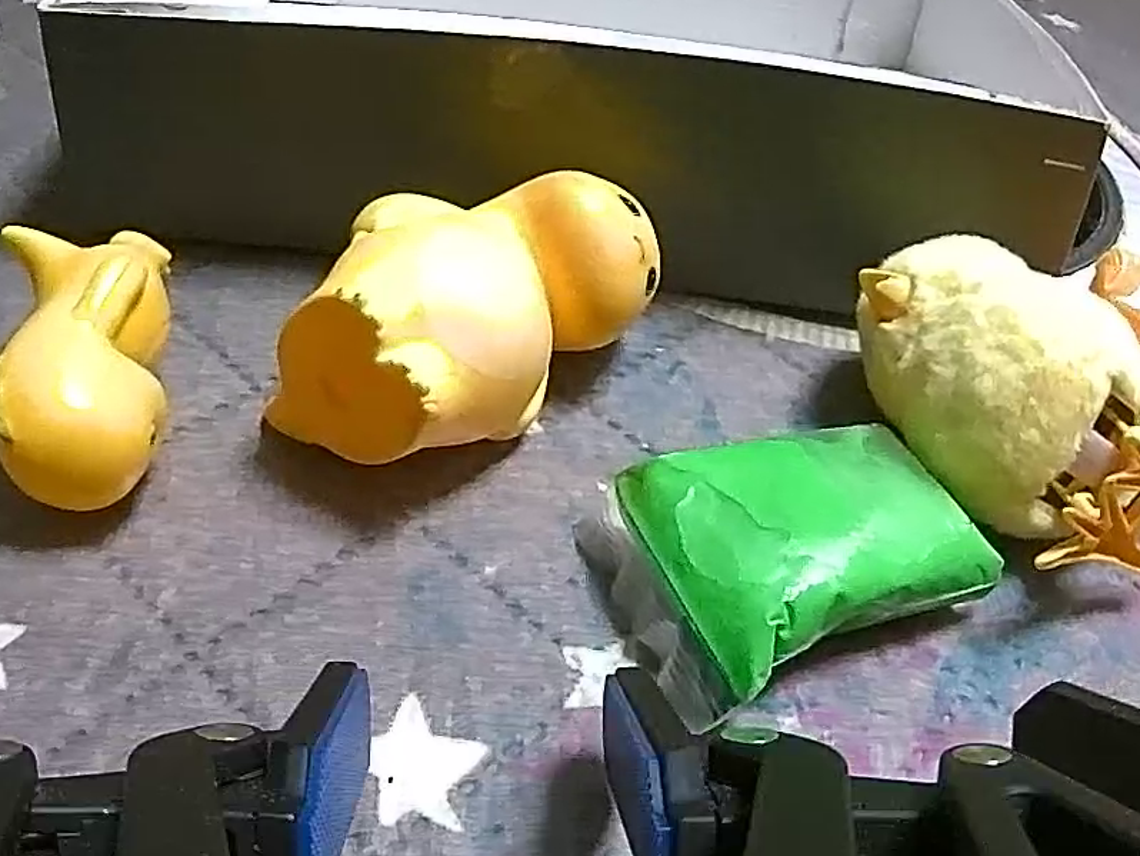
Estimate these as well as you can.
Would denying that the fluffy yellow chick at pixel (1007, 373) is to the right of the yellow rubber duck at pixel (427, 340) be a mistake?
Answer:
yes
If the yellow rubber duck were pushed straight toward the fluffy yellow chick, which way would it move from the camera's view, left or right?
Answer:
right
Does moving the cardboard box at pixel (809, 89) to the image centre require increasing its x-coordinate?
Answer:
no
